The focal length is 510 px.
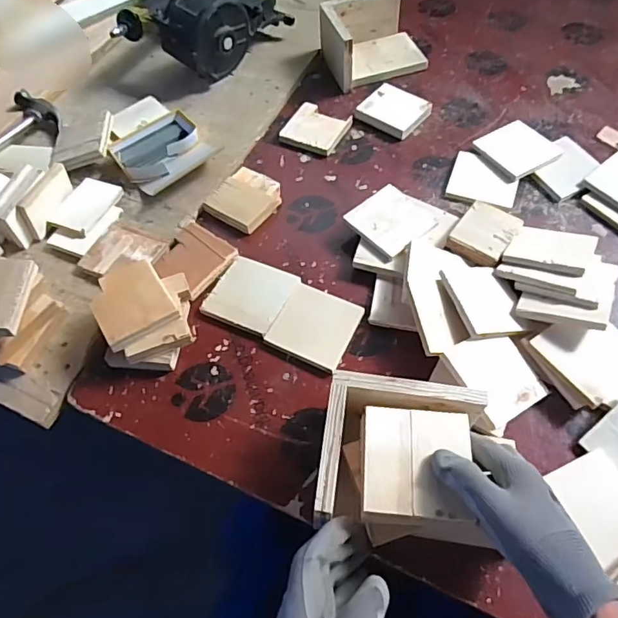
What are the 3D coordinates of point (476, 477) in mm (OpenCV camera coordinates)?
(132, 132, 405)

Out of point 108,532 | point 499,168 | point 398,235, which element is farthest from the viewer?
point 108,532

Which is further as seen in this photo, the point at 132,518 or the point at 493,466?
the point at 132,518

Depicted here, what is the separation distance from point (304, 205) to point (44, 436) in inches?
37.56

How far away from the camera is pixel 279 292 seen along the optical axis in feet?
2.06

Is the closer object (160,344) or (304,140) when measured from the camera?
(160,344)

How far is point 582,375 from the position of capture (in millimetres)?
546

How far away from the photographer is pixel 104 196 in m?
0.70

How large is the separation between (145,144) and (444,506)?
2.070ft

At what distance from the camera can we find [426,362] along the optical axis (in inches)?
22.53

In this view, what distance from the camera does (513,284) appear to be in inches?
23.65

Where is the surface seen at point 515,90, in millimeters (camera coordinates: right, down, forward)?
(331, -350, 813)

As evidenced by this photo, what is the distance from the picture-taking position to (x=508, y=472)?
16.39 inches

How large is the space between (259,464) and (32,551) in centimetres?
93.0

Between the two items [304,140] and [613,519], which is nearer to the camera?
[613,519]

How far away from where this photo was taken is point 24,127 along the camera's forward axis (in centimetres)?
75.7

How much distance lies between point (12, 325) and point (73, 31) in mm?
625

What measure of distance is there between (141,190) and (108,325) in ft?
0.83

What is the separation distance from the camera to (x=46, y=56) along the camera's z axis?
85.5cm

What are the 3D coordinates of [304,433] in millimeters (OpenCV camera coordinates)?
(-4, 132, 542)

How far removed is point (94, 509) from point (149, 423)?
81.9 cm

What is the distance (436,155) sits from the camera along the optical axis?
2.451 ft

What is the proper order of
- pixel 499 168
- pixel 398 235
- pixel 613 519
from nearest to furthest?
pixel 613 519 < pixel 398 235 < pixel 499 168
